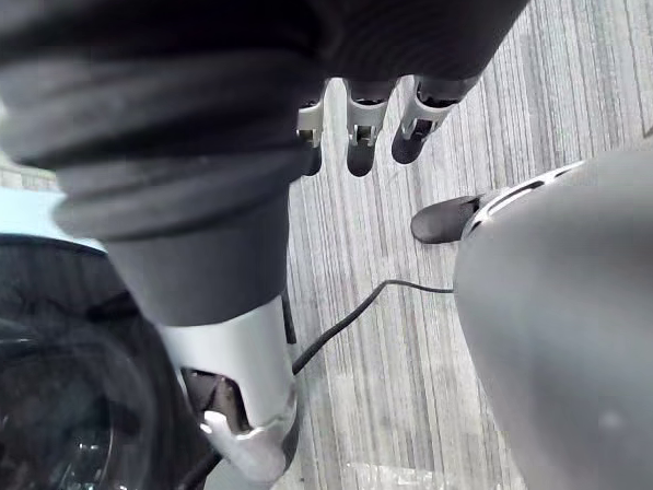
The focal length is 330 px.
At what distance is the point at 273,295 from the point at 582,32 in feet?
2.298

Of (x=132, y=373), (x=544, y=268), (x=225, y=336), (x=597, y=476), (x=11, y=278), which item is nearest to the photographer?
(x=225, y=336)

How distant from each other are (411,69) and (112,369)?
0.437m

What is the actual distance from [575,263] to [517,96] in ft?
1.879

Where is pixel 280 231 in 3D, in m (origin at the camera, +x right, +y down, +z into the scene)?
(-0.009, -0.003, 0.062)

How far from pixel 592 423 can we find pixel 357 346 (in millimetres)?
589

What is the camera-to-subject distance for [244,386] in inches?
2.57

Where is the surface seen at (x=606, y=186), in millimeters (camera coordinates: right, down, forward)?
(89, -19, 110)

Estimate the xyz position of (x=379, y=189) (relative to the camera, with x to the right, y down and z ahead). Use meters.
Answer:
(0.097, -0.103, 0.629)

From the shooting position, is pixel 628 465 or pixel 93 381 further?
pixel 93 381

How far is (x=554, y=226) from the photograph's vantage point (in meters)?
0.114

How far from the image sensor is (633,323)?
0.257 feet

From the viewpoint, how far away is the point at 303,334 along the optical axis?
0.692 metres

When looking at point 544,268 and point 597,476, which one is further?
point 544,268

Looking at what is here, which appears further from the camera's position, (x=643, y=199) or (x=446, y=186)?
(x=446, y=186)

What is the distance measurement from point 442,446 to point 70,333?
0.618m

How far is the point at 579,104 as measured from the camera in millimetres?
533

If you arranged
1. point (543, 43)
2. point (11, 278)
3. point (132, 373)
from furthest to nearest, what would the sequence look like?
point (543, 43)
point (132, 373)
point (11, 278)

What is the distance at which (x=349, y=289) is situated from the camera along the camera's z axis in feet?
2.147

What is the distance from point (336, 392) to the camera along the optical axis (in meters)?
0.669

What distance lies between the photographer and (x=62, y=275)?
0.339m

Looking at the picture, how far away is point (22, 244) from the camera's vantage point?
30.9cm

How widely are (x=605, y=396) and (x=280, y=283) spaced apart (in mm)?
80
